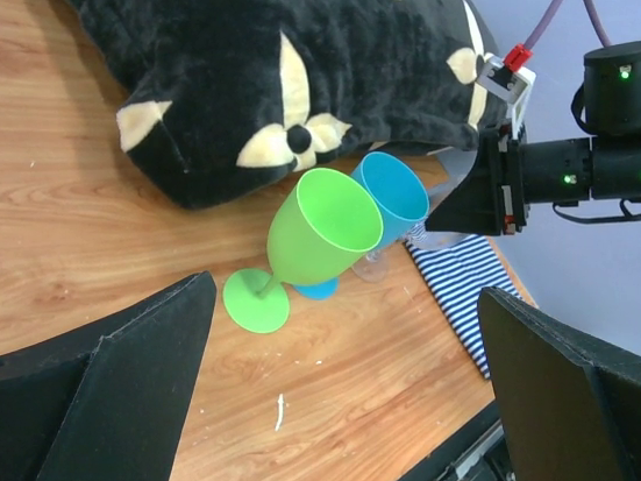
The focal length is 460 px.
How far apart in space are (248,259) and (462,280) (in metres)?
0.343

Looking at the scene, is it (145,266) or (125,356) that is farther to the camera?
(145,266)

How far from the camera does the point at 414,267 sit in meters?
0.656

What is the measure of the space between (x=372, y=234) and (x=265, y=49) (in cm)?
20.0

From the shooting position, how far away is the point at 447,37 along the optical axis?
0.589m

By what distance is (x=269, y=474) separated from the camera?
391 mm

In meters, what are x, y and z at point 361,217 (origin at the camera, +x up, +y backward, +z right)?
(0.020, -0.397, 0.036)

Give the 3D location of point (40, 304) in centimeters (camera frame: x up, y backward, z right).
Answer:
(-5.1, -37.3, -22.3)

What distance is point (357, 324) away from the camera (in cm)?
53.7

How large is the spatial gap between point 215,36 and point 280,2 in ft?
0.244

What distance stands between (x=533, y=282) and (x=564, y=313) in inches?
3.11

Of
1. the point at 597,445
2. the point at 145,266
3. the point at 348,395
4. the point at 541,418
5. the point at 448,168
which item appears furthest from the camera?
the point at 448,168

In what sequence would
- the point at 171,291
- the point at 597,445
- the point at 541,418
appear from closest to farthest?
the point at 597,445
the point at 541,418
the point at 171,291

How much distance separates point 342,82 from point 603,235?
1.839 ft

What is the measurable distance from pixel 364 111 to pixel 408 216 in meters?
0.151

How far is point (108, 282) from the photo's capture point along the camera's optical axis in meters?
0.412

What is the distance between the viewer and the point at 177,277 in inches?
17.71

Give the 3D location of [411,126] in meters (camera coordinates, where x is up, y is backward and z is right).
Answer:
(0.148, -0.583, 0.118)

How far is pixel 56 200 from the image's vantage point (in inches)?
16.83

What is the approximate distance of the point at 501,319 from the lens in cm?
12.3

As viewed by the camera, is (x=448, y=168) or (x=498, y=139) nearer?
(x=498, y=139)

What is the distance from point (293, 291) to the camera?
1.688 feet

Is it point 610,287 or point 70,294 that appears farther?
point 610,287
